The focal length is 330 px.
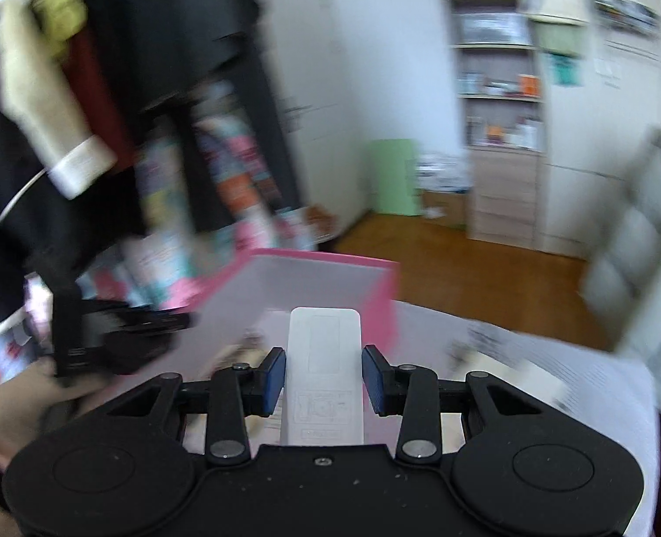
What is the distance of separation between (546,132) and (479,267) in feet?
2.851

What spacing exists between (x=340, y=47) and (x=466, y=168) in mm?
1232

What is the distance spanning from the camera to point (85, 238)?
19.36 inches

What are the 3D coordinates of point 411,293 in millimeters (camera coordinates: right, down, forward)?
(420, 125, 1647)

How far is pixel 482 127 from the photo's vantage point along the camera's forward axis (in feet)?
5.508

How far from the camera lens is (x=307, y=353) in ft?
0.437

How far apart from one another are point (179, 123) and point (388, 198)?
1.847 metres

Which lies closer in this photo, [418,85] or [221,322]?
[221,322]

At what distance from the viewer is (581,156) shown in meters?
1.280

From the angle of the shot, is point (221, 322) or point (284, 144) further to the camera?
point (284, 144)

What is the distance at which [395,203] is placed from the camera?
8.087 ft

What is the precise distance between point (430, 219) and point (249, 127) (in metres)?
1.607

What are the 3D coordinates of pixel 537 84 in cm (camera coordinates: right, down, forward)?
(111.3, -99.6, 127.7)

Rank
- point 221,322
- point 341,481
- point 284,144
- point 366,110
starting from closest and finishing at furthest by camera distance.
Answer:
1. point 341,481
2. point 221,322
3. point 284,144
4. point 366,110

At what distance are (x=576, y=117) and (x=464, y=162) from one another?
0.827m

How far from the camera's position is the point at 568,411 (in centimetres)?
24.8

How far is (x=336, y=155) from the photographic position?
213.1 centimetres

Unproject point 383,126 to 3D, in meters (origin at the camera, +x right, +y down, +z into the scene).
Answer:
(0.392, -1.042, 2.209)

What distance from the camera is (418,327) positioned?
0.410 m

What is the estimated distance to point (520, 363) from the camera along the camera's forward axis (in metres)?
0.323

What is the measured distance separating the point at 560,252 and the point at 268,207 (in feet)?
5.552

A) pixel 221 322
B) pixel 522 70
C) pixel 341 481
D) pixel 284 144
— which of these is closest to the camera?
pixel 341 481

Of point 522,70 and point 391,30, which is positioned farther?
point 391,30
